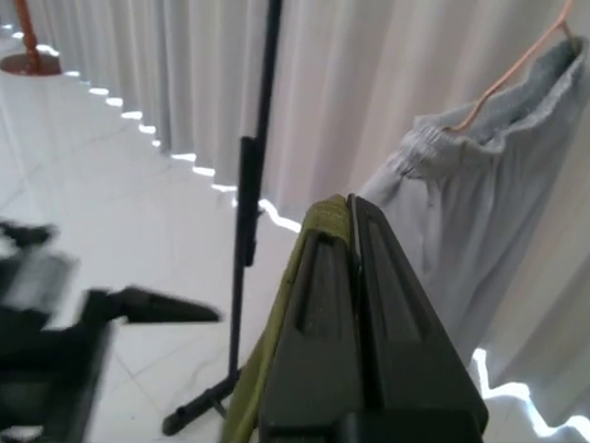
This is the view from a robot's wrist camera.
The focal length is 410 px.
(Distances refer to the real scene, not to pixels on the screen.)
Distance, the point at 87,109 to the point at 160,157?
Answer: Approx. 0.60 meters
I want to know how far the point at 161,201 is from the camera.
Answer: Approx. 1.72 meters
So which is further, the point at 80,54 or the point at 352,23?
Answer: The point at 80,54
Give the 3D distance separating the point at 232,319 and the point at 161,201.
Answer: Approx. 0.91 meters
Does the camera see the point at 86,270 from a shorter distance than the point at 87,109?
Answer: Yes
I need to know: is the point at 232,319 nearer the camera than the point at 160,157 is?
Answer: Yes
